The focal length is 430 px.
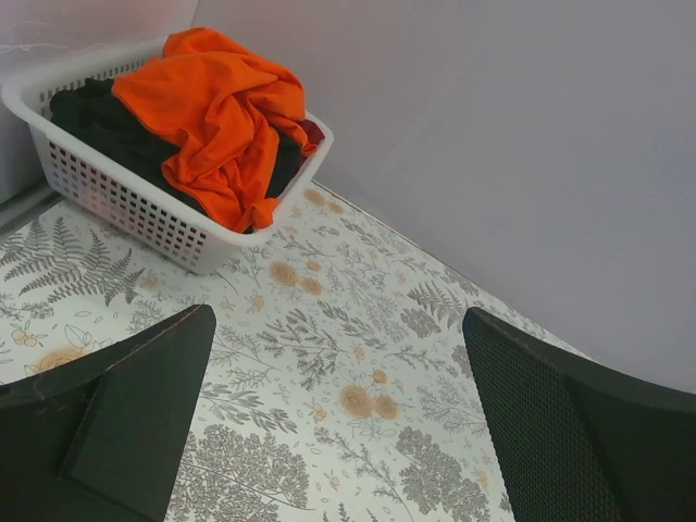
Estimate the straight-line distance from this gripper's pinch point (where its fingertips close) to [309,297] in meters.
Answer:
0.393

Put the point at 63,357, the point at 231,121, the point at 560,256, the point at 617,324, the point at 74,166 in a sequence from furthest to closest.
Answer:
the point at 617,324, the point at 560,256, the point at 231,121, the point at 74,166, the point at 63,357

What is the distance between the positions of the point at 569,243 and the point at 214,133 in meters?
0.637

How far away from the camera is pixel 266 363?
44.2 cm

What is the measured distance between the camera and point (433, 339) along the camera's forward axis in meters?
0.616

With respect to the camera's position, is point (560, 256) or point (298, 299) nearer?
point (298, 299)

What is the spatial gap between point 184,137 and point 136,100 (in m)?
0.054

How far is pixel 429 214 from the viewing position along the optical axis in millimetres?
778

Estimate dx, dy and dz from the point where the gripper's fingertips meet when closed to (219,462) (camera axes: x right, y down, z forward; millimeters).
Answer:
(-99, 147, 203)

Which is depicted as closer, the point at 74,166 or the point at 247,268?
the point at 74,166

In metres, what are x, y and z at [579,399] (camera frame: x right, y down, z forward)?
(0.044, 0.025, 0.078)

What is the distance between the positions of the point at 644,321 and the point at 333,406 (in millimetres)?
711

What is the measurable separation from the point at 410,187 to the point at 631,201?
0.362 m

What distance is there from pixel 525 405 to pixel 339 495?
1.122 feet

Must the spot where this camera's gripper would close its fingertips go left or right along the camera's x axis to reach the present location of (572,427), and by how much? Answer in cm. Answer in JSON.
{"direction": "right", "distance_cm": 4.5}

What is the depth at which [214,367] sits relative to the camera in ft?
1.339

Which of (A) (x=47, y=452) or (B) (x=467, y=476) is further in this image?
(B) (x=467, y=476)

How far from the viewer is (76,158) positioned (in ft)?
1.228

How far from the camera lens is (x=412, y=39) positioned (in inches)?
24.25

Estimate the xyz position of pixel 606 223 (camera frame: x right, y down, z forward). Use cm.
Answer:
(45.7, -7.1, 72.4)

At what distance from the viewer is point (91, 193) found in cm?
40.8

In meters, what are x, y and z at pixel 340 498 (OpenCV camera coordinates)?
(0.001, 0.214, 0.387)

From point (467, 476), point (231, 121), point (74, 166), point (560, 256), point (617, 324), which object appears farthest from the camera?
point (617, 324)

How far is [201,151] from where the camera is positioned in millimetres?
418

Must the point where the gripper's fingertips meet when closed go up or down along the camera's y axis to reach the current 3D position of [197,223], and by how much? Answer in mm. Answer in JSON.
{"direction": "up", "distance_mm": 54}

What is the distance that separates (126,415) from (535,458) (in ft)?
0.298

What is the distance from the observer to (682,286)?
76.7 centimetres
